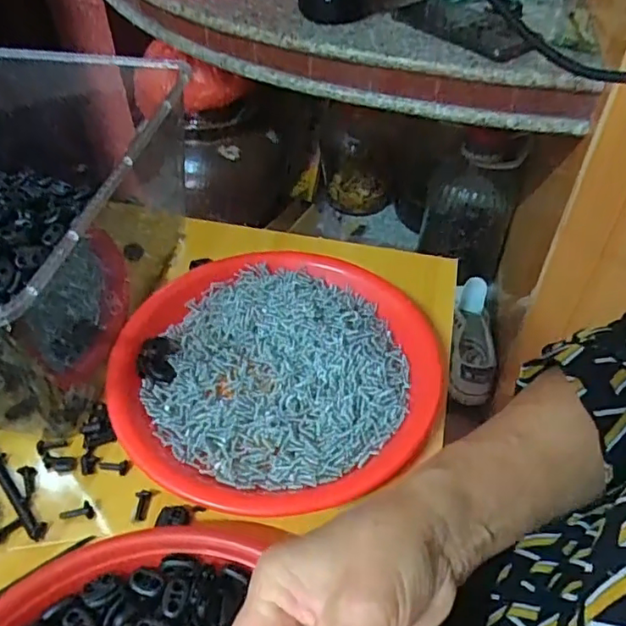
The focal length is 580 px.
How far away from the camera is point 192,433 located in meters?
0.385

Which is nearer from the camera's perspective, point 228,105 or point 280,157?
point 228,105

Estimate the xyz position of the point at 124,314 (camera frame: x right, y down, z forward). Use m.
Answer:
(-0.146, 0.001, 0.446)

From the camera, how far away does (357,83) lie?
2.177 ft

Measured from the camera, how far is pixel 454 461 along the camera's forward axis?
0.904ft

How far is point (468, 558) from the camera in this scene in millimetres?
258

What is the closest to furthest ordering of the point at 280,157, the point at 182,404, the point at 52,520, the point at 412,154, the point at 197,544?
1. the point at 197,544
2. the point at 52,520
3. the point at 182,404
4. the point at 412,154
5. the point at 280,157

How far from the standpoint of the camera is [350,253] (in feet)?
1.777

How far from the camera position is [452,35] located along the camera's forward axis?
86.1 centimetres

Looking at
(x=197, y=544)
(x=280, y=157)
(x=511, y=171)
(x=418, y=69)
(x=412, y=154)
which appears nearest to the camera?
(x=197, y=544)

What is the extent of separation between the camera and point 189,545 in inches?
12.59

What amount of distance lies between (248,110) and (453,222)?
1.485ft

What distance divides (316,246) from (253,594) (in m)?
0.352

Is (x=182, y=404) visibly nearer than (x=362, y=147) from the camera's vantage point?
Yes

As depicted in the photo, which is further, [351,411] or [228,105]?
[228,105]

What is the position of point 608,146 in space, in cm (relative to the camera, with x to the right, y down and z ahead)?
(32.2, -18.1, 62.9)

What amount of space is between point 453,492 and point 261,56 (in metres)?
0.590

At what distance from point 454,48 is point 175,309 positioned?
430 millimetres

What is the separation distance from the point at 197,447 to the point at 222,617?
10.7 cm

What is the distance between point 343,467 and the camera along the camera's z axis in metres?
0.362

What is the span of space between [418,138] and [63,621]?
102.1cm

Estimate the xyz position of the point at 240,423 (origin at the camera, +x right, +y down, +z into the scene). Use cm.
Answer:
(-4.9, 7.5, 38.8)

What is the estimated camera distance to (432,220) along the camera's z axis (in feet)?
3.955
